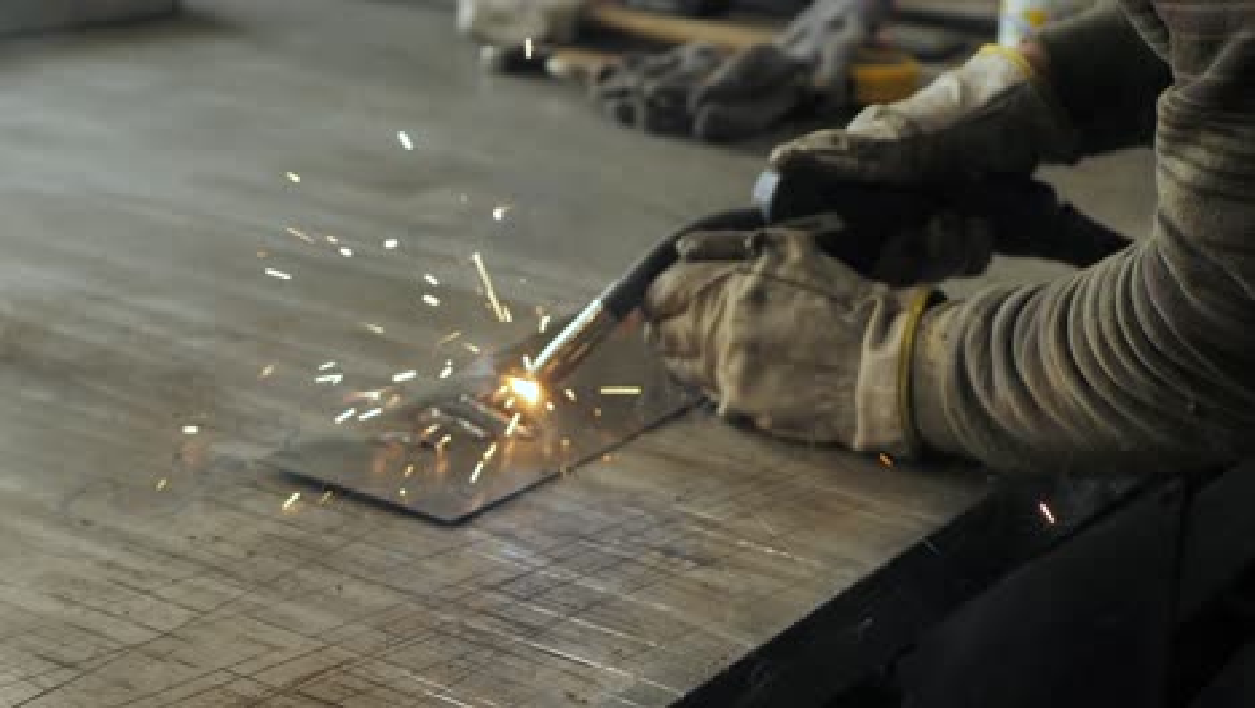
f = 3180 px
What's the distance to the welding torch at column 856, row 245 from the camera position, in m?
2.296
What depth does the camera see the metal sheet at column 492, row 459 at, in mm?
2153
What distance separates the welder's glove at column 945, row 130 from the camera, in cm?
232.3
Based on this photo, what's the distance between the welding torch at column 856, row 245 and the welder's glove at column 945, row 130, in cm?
11.1
